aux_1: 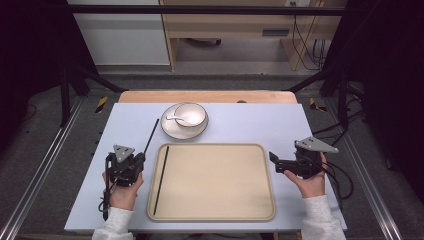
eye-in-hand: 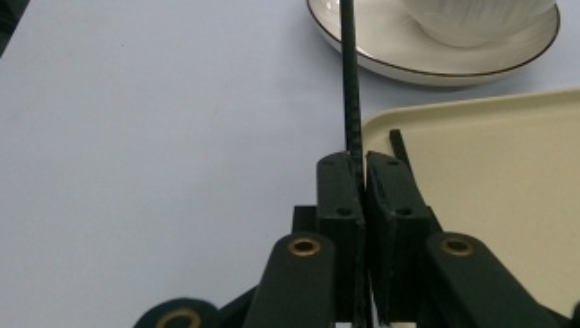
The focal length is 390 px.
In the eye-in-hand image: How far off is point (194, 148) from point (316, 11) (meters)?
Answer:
0.133
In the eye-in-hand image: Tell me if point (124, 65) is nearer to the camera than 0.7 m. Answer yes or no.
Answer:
Yes.
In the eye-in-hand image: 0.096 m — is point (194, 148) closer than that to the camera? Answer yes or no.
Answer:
No.
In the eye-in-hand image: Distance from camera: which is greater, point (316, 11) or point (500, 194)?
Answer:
point (316, 11)
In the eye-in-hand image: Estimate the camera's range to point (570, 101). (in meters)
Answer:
0.238
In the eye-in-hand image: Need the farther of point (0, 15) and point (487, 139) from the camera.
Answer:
point (0, 15)
